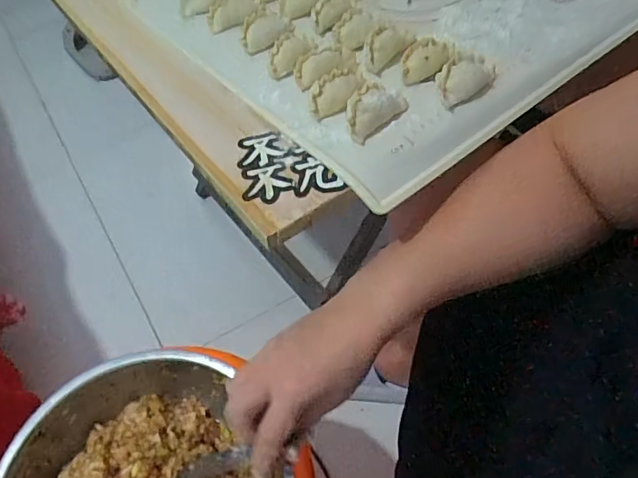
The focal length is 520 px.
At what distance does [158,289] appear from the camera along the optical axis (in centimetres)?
98.0

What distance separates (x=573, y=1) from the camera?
19.75 inches

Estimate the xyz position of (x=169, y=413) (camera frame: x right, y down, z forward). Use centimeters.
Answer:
(-13.4, 15.7, 45.9)

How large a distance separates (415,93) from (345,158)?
0.317 ft

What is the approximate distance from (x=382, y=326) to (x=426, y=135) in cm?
14.8

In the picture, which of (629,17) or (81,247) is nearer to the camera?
(629,17)

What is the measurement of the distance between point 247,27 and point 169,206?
1.718ft

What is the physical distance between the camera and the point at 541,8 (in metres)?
0.49

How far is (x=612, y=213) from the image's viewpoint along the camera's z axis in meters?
0.38

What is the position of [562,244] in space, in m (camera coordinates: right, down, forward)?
(0.180, 0.004, 0.388)

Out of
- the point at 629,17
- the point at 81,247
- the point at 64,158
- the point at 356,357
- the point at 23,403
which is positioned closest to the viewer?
the point at 356,357

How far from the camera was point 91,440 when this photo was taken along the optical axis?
450mm

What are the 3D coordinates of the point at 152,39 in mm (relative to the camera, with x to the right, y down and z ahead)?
(-154, -184, 469)

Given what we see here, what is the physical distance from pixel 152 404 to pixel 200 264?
20.98 inches

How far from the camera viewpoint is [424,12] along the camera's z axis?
495mm

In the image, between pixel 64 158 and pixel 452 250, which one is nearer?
pixel 452 250

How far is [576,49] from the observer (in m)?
0.45

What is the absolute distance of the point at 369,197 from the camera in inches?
14.30

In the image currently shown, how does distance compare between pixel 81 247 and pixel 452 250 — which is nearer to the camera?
pixel 452 250

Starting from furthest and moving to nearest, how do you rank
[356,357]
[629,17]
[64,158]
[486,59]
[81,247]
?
[64,158], [81,247], [629,17], [486,59], [356,357]

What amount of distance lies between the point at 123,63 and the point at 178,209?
1.627 ft

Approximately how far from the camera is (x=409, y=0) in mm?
511

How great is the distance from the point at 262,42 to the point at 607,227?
1.057 ft
